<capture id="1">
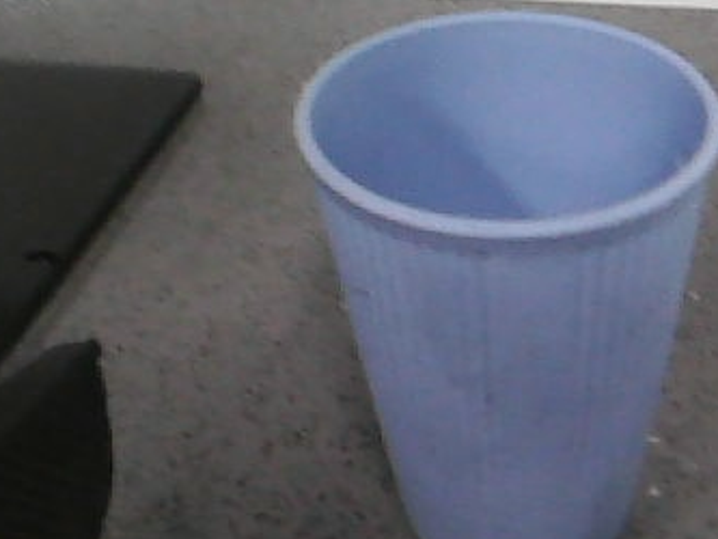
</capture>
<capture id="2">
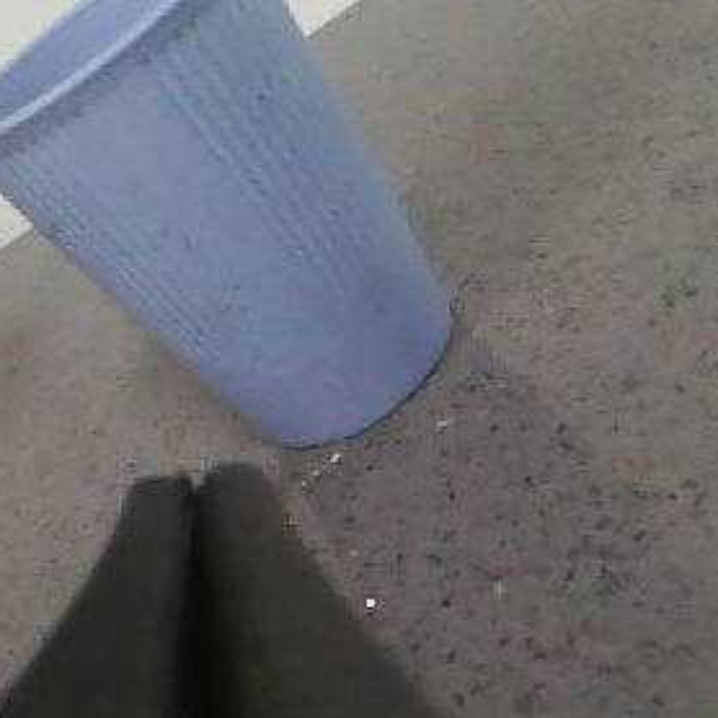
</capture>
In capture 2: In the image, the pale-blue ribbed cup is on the left.
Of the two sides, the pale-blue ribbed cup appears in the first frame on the right.
